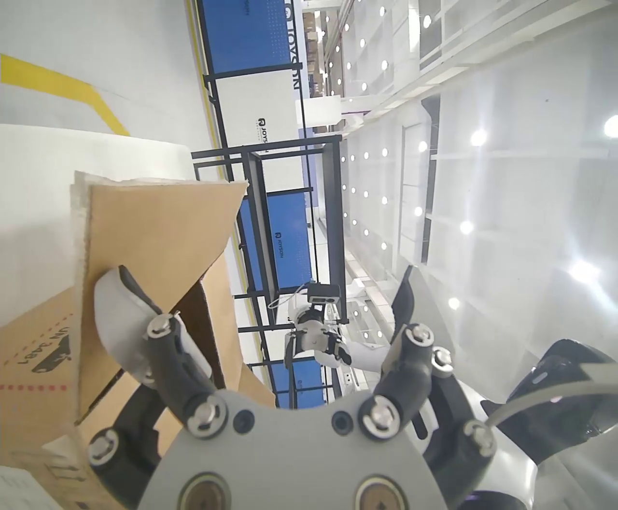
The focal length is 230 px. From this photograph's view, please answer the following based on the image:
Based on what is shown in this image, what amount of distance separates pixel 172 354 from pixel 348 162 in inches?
304.09

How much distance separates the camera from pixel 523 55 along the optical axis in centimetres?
324.2

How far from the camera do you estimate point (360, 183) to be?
7094mm

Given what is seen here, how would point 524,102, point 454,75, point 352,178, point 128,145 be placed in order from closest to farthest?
point 128,145
point 524,102
point 454,75
point 352,178

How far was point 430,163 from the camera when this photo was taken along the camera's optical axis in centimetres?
523.5

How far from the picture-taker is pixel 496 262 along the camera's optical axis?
14.037 ft

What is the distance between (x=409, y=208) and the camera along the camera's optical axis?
19.244ft

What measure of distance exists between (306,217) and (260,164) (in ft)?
6.670

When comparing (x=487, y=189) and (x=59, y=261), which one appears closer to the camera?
(x=59, y=261)

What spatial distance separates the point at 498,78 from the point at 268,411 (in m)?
5.999

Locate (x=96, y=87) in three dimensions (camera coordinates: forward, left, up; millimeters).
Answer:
(1061, 994, 857)

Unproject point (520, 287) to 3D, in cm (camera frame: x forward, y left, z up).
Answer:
(393.0, -404.3, -51.5)

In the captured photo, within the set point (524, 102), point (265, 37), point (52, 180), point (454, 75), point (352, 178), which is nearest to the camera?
point (52, 180)

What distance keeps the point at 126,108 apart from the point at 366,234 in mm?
6874

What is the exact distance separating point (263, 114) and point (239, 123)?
0.309 metres

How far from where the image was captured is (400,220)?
20.231 ft

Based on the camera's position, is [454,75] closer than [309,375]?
No

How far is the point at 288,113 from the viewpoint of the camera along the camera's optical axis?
269.0 centimetres

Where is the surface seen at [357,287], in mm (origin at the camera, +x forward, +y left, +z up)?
(6744, -1799, -838)

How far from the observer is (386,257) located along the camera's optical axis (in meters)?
6.864

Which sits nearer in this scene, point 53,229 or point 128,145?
point 53,229

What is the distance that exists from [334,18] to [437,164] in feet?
13.437

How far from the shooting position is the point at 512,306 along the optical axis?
406.5cm
